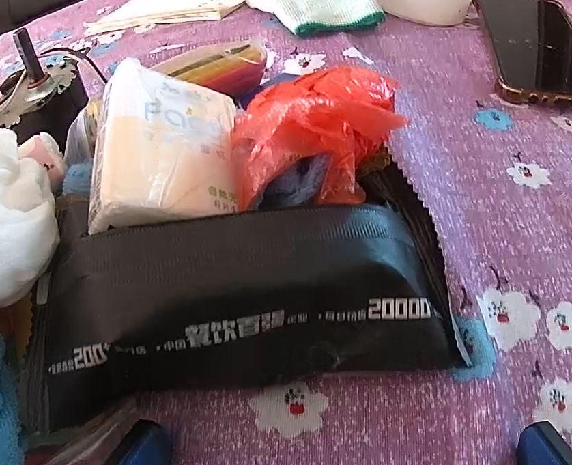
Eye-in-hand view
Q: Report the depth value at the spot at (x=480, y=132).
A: Around 7.5 inches.
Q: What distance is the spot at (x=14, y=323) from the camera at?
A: Estimated at 4.4 inches.
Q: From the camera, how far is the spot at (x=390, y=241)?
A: Around 4.2 inches.
